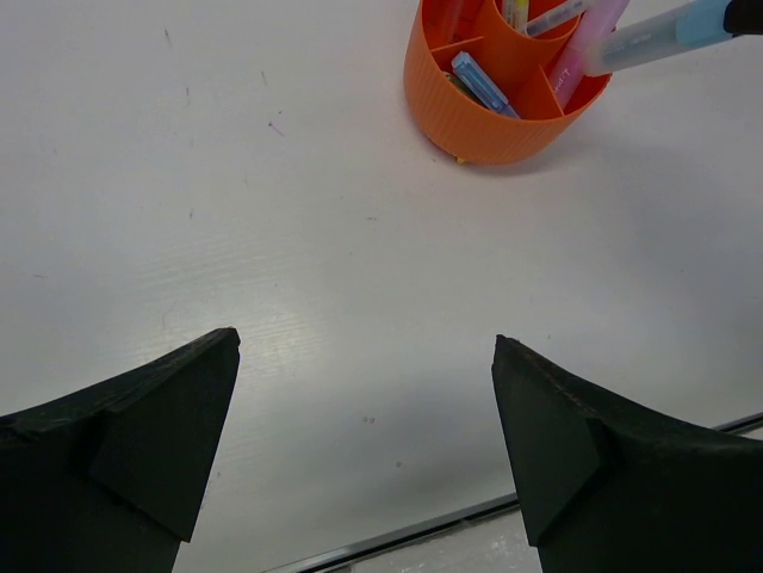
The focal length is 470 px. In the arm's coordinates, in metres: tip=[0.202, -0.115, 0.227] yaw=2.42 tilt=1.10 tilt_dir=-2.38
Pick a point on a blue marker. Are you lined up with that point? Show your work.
Blue marker: pixel (667, 34)
Spot straight below the gripper: (329, 371)
Offset right in the image ≈ 0.173 m
Offset up in the image ≈ 0.180 m
Image right, in the arm's axes = (cos(yaw), sin(yaw)) = (cos(2.42), sin(2.42)) = (-0.751, 0.661)
Image up, in the arm's axes = (-sin(yaw), cos(yaw)) = (-0.661, -0.751)
Move = offset right × image right + offset up × image up = 0.173 × (-0.751, 0.661) + 0.180 × (-0.661, -0.751) = (-0.249, -0.021) m
Goal = tip + move = (0.202, -0.115) + (-0.249, -0.021) = (-0.047, -0.136) m
Length of the move = √((-0.249)² + (-0.021)²) = 0.250 m
Lined up (within 0.02 m)? 0.250 ≥ 0.02, so no
